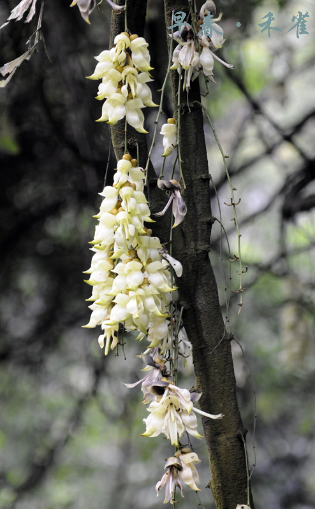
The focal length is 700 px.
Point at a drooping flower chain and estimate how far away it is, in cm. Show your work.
Pixel: (129, 264)
Edges: (123, 157), (138, 338)
Span in the image = sqrt((138 - 123)**2 + (338 - 157)**2) = 182 px
Actual span ~ 25.3 cm
Distance from the camera = focal length * actual span / span in the image = 700 * 25.3 / 182 = 97.3 cm
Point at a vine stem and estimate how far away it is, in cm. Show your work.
Pixel: (234, 211)
Edges: (198, 100), (240, 311)
Span in the image = sqrt((240 - 198)**2 + (311 - 100)**2) = 215 px
Actual span ~ 33.1 cm
Distance from the camera = focal length * actual span / span in the image = 700 * 33.1 / 215 = 107.8 cm
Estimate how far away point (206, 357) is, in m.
1.143
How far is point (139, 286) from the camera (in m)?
0.961
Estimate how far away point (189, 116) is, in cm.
116.5
